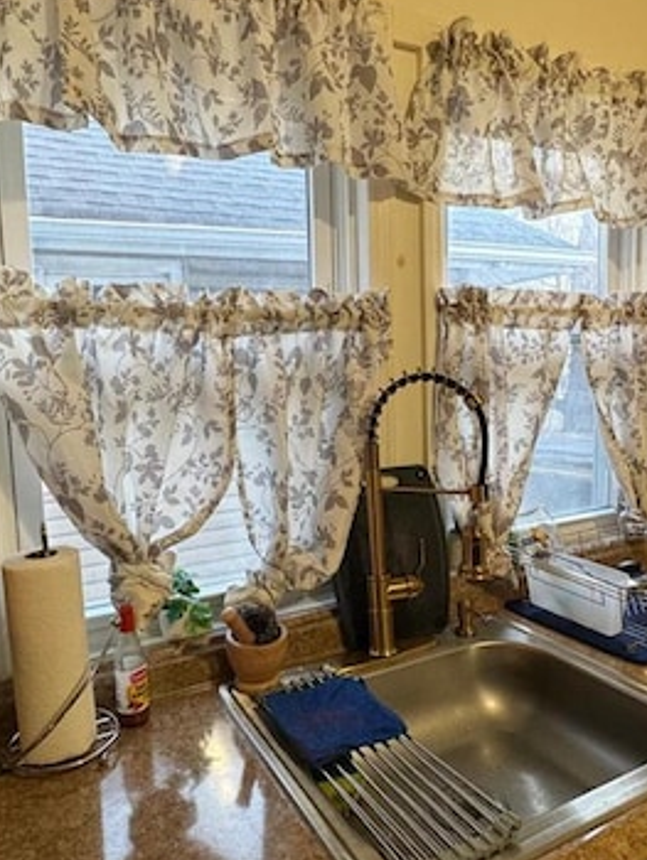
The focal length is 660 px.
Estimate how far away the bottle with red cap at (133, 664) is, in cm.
102.0
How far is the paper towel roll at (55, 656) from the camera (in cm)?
90.2
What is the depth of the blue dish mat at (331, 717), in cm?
97.7
